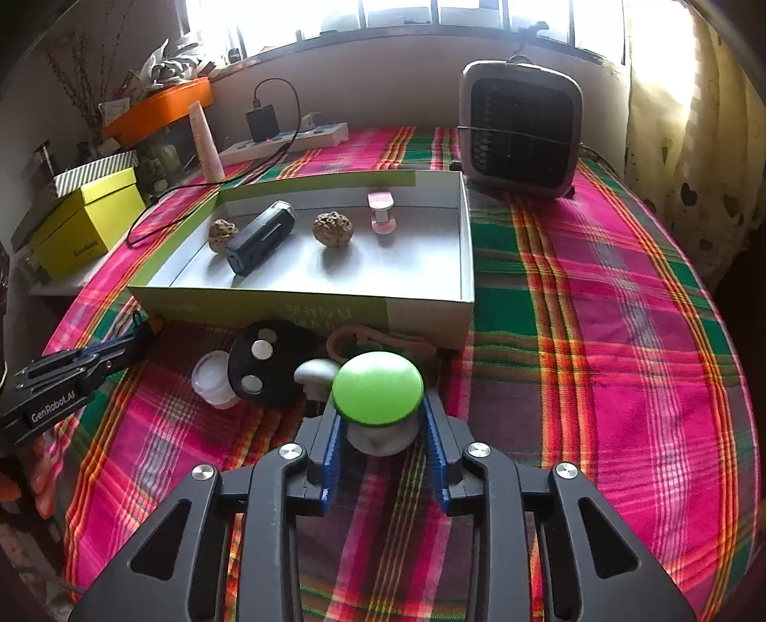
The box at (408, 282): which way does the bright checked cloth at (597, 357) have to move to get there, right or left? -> left
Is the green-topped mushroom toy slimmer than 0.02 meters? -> nope
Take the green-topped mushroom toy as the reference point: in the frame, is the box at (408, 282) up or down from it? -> up
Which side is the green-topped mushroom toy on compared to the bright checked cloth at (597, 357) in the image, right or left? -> left
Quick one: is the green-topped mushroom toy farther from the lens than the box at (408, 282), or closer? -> closer
